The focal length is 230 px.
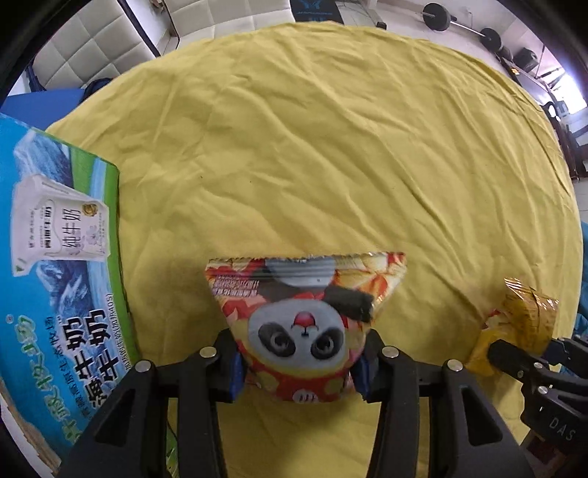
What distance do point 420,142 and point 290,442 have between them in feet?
0.67

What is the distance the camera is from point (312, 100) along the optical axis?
107mm

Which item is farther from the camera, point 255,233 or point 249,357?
point 255,233

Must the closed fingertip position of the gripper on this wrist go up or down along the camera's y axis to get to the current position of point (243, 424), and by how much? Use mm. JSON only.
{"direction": "down", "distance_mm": 73}

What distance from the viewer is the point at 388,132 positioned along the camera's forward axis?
0.11 meters

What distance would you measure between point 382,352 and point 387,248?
0.179ft

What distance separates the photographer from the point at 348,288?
0.236 feet

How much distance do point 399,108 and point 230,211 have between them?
0.12 metres

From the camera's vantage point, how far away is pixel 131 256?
11.2cm

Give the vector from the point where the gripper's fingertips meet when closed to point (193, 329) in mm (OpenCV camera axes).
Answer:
(-52, 8, -21)

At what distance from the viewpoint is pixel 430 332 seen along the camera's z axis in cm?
11.0

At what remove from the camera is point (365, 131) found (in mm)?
108

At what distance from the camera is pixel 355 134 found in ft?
0.35

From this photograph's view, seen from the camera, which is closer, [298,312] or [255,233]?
[298,312]

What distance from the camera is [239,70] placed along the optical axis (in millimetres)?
106

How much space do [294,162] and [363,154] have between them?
3.7 cm

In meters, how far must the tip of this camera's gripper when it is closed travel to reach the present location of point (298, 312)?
0.06

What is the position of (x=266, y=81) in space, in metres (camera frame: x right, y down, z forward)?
(-0.015, -0.100, 0.106)

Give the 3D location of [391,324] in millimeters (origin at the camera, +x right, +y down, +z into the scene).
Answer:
(54, 40, 110)

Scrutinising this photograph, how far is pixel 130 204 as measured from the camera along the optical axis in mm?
111

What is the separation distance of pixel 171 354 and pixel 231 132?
0.425 ft

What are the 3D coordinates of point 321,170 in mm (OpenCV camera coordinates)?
(15, -40, 109)

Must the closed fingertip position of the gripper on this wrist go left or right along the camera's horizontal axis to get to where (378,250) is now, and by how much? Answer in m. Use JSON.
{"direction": "right", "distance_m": 0.044}

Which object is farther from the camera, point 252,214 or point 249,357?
point 252,214

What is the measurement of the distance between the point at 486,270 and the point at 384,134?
0.353 ft
